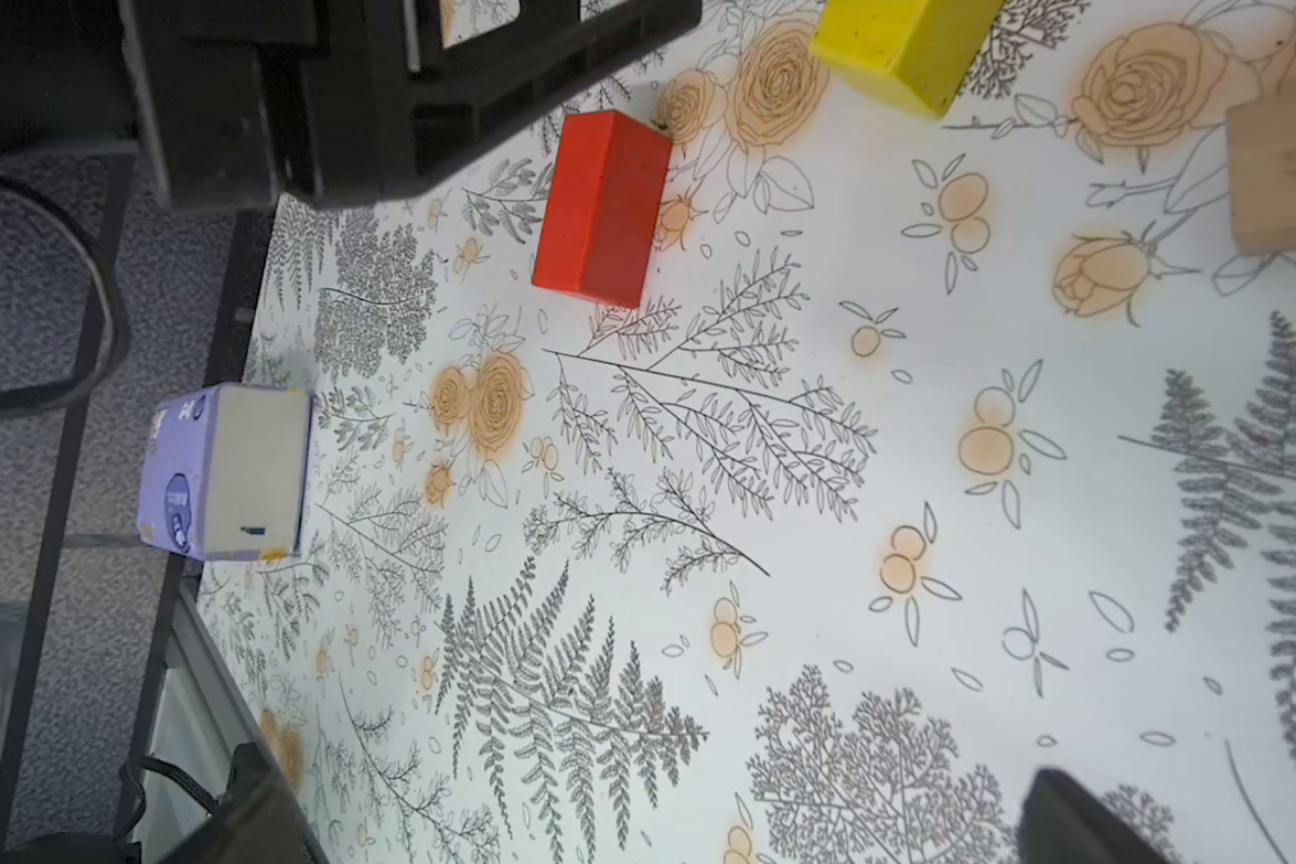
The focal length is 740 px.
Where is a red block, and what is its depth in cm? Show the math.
Pixel: (590, 249)
Opposite edges: (549, 194), (657, 217)
Size in the image = √((657 - 549)² + (217 - 194)²) = 110 px
True size ≈ 3.9 cm
Distance = focal length × true size / size in the image = 740 × 3.9 / 110 = 26.2 cm
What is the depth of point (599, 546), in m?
0.271
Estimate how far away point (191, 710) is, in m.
0.575
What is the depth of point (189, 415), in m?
0.459
